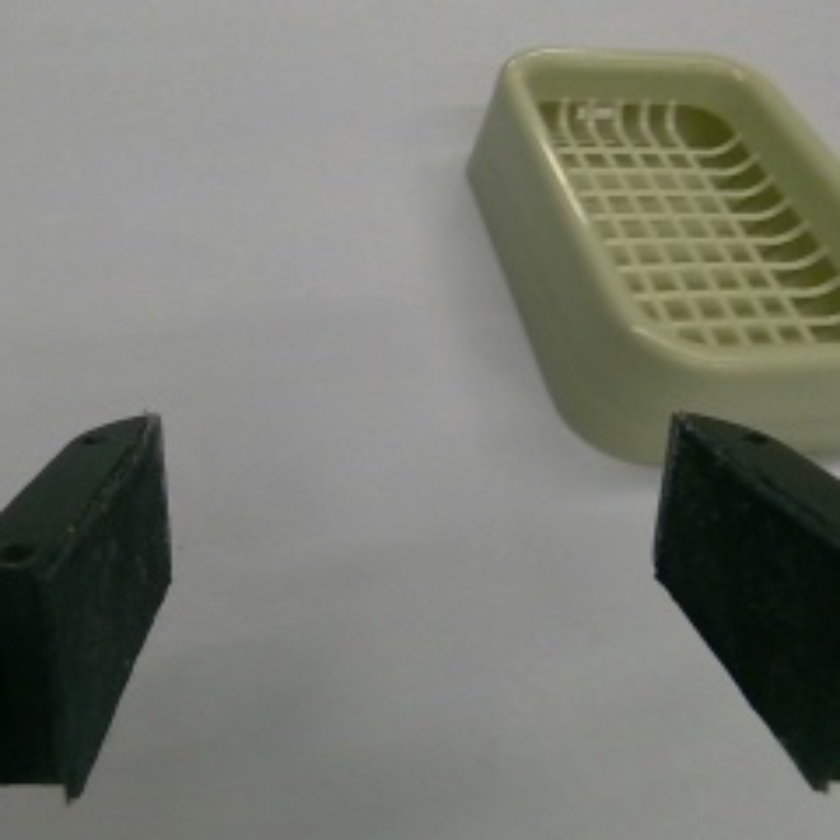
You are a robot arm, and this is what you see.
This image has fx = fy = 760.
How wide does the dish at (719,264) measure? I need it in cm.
Approx. 12.9 centimeters
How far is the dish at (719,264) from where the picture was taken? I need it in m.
Approx. 0.192 meters
